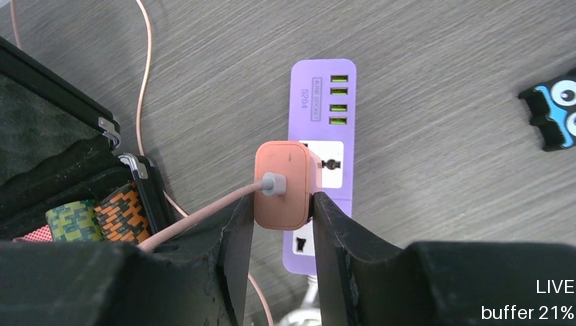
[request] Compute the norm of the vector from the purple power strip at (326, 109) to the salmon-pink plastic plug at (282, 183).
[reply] 9.6 centimetres
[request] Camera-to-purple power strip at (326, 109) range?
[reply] 21.3 centimetres
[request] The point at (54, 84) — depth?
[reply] 19.6 centimetres
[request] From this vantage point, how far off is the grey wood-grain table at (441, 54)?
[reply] 23.1 centimetres
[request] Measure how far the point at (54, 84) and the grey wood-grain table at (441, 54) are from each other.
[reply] 28.3 centimetres
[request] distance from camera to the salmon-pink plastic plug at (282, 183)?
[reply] 13.6 centimetres
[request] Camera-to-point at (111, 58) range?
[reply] 29.2 centimetres
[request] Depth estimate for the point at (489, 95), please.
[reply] 22.2 centimetres
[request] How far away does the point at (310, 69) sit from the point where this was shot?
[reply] 22.1 centimetres
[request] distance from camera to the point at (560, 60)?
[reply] 21.4 centimetres
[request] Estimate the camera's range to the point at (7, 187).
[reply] 25.6 centimetres
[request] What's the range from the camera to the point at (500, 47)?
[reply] 22.3 centimetres
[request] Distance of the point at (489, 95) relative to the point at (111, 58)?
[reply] 34.2 centimetres
